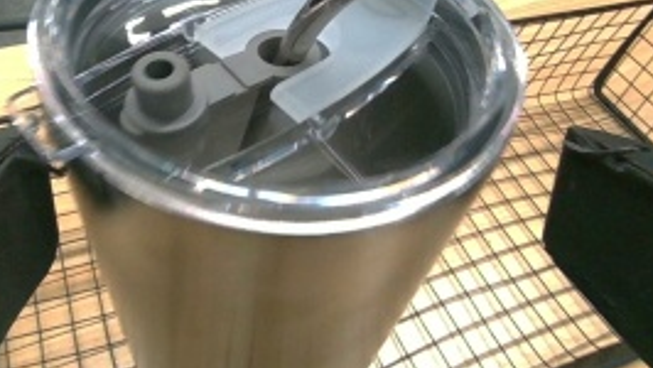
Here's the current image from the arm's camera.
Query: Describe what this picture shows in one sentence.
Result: A steel tumbler with a clear lid and a metal straw stands between two black gripper fingers, with black wire mesh and a light wood surface behind it.
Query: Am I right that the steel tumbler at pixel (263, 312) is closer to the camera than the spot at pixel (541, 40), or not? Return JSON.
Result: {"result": true}
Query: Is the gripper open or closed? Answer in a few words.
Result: Open, around the tumbler
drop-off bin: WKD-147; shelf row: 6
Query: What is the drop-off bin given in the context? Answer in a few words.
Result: WKD-147
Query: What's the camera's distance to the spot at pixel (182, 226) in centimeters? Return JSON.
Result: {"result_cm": 6.6}
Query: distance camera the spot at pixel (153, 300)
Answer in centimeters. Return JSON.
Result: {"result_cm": 9.8}
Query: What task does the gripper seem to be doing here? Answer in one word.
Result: Grasping
